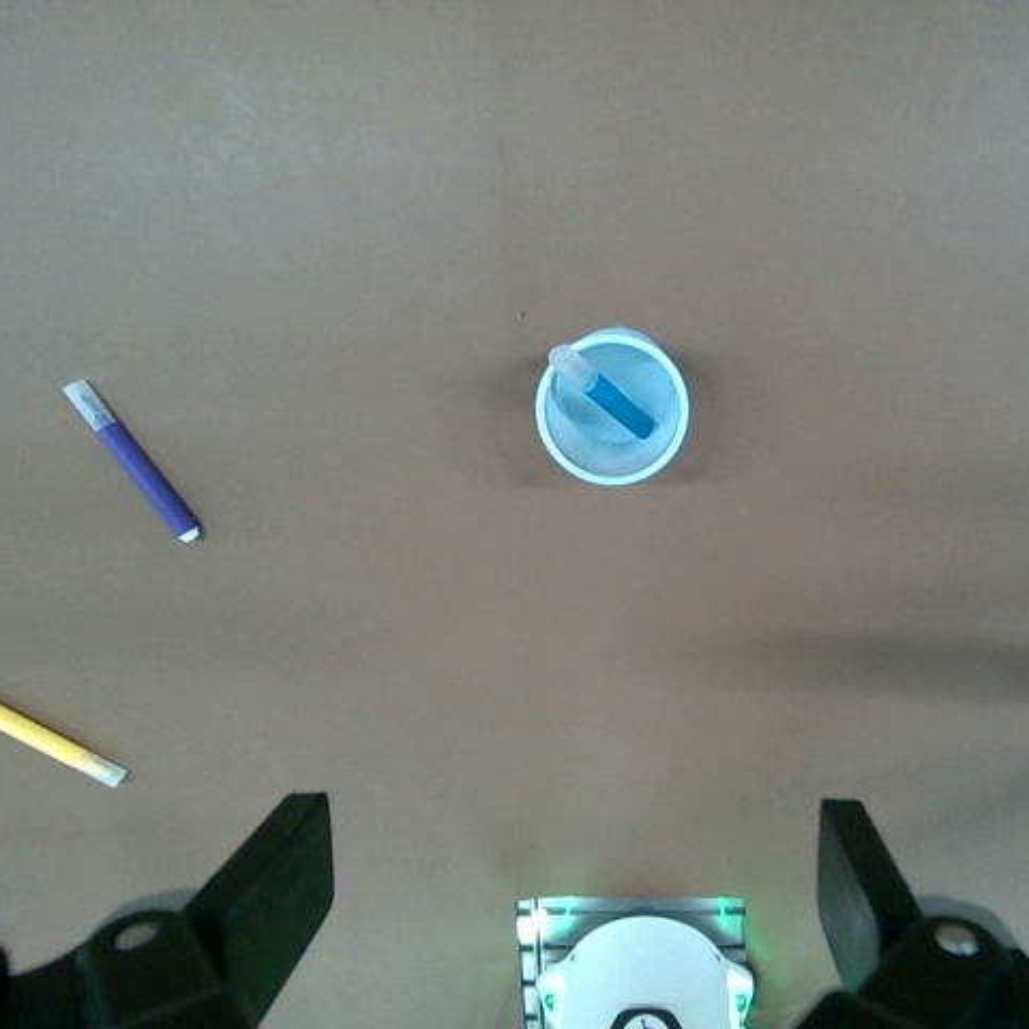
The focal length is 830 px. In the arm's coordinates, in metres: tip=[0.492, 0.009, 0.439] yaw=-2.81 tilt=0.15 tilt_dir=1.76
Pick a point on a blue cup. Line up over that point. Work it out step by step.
Blue cup: pixel (614, 410)
Going straight down, the gripper lands at: (627, 449)
Error right in the image ~ -0.009 m
Error up in the image ~ 0.026 m
Image right, in the arm's axes = (cos(yaw), sin(yaw)) = (cos(-2.81), sin(-2.81)) = (-0.946, -0.326)
Image up, in the arm's axes = (-sin(yaw), cos(yaw)) = (0.326, -0.946)
Move = error right * image right + error up * image up = -0.009 * (-0.946, -0.326) + 0.026 * (0.326, -0.946) = (0.017, -0.022) m
Goal = tip + move = (0.492, 0.009) + (0.017, -0.022) = (0.509, -0.013) m
Length of the move = sqrt(0.017**2 + (-0.022)**2) = 0.028 m
Lined up before moving (within 0.02 m)? 0.028 >= 0.02, so no
